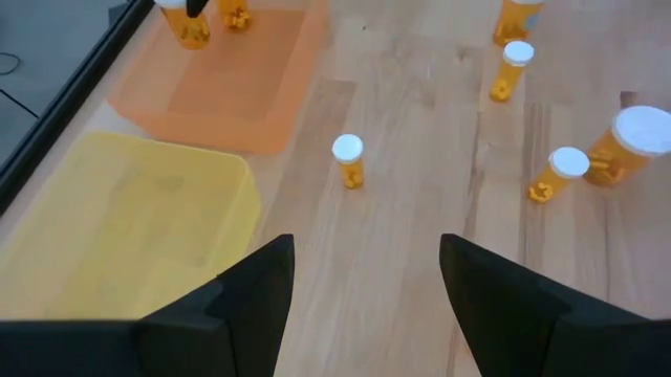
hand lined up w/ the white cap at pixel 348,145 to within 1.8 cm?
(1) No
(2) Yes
(2) Yes
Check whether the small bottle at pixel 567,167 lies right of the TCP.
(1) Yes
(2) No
(1) Yes
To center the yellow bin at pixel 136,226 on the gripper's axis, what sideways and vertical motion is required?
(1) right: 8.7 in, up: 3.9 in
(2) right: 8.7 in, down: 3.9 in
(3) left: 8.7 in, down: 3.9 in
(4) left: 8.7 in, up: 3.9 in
(3) left: 8.7 in, down: 3.9 in
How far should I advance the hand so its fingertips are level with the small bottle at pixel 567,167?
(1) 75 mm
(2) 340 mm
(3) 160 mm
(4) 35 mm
(3) 160 mm
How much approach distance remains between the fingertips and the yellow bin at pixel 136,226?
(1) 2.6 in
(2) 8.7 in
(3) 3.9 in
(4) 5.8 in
(2) 8.7 in
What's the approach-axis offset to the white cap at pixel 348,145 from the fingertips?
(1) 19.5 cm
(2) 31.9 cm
(1) 19.5 cm
